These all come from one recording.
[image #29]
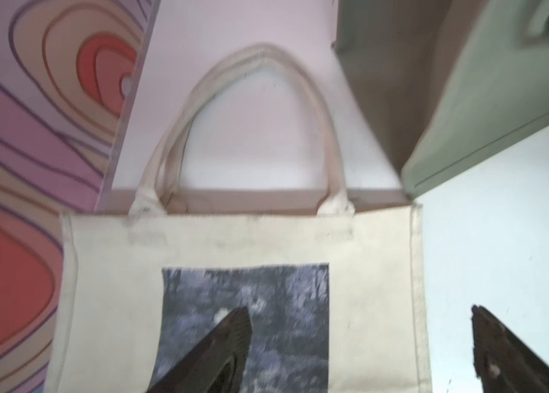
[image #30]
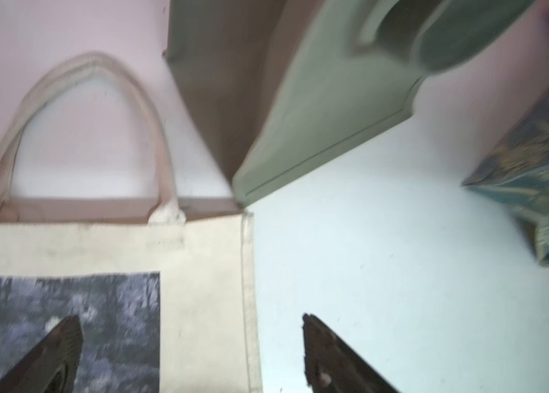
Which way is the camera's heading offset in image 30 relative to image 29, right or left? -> right
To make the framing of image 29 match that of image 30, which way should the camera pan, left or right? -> right
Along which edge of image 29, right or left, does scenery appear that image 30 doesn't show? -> left
